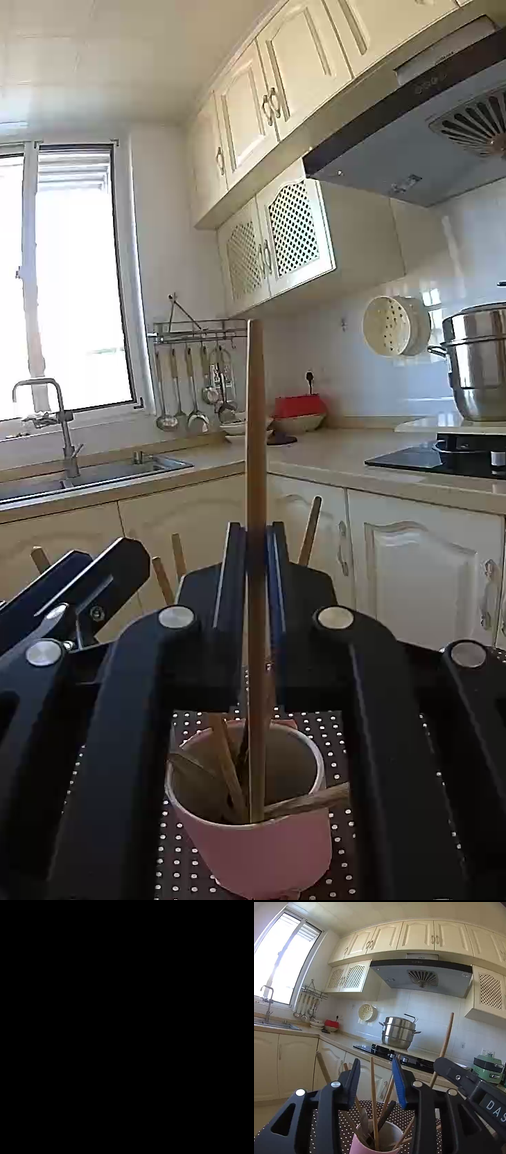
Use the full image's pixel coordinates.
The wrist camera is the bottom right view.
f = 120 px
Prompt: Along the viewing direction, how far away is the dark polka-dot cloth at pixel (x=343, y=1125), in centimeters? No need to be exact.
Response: Its depth is about 23 centimeters.

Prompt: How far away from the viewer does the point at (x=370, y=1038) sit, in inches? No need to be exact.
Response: Looks like 60 inches.

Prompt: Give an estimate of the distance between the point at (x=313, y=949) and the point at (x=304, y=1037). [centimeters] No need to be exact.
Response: Somewhere around 135 centimeters.

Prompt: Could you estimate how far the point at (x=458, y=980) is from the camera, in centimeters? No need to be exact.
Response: The depth is 78 centimeters.

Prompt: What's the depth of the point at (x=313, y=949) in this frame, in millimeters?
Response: Estimated at 1290 millimeters.

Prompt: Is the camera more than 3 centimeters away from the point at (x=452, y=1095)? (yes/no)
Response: Yes

